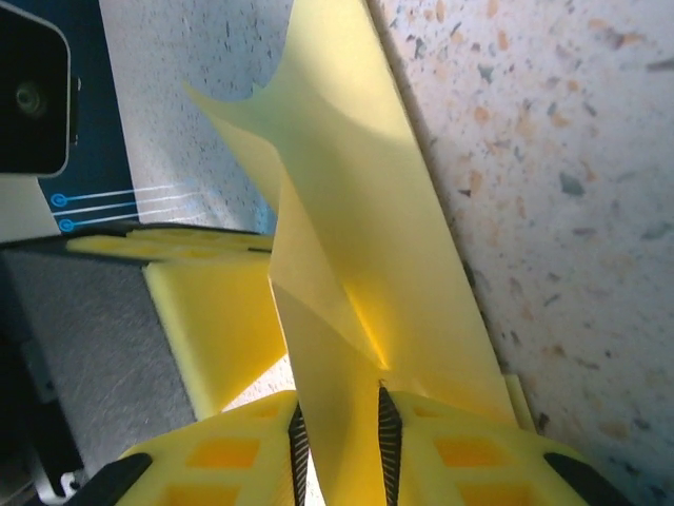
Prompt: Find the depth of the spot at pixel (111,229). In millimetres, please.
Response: 122 millimetres

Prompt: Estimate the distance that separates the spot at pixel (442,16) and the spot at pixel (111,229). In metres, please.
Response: 0.106 metres

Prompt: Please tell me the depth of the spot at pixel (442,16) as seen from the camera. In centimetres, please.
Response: 7.3 centimetres

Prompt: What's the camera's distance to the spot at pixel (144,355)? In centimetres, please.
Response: 8.4 centimetres

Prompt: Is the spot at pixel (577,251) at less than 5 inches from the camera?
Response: yes

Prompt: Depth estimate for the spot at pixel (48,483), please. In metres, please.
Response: 0.099 metres

